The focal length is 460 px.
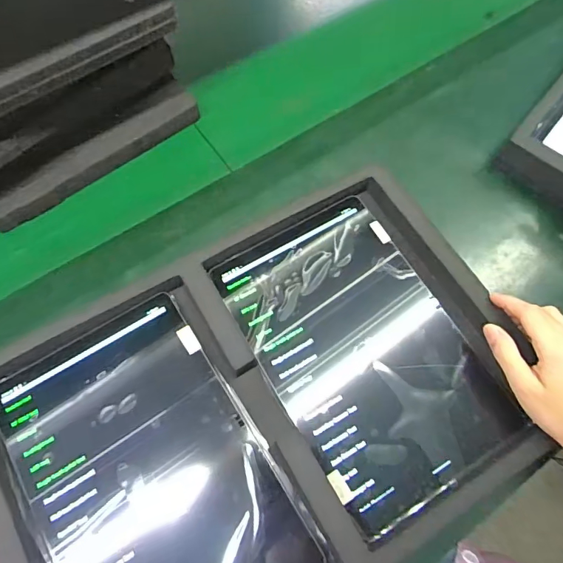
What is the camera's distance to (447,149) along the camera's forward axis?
0.489 metres

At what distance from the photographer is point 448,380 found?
0.391 m

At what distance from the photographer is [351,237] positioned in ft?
1.433

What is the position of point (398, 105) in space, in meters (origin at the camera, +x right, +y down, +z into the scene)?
(0.132, -0.199, 0.519)

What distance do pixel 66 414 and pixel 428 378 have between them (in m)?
0.300

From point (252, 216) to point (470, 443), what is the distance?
279 mm

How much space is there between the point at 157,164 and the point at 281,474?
334mm

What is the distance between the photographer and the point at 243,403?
38.2cm

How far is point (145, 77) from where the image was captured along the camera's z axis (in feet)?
1.552

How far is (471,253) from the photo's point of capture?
0.463m

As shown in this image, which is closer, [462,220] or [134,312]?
[134,312]

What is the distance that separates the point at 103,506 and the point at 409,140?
447 mm

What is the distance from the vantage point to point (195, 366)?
1.274 ft

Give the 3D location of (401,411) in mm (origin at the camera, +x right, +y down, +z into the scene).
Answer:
(100, 108, 381)

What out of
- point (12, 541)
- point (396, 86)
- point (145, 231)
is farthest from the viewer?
point (396, 86)

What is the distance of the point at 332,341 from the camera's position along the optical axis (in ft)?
1.314

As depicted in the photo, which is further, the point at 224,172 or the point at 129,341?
the point at 224,172

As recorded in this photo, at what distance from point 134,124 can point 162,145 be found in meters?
0.035

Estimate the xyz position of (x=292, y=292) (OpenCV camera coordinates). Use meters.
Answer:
(0.010, 0.010, 0.414)

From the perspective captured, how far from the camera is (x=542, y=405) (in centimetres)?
33.9

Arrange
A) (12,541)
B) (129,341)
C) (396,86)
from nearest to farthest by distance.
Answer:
1. (12,541)
2. (129,341)
3. (396,86)

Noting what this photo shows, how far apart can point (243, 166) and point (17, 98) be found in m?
0.212

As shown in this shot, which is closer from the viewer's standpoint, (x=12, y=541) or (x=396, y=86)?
(x=12, y=541)
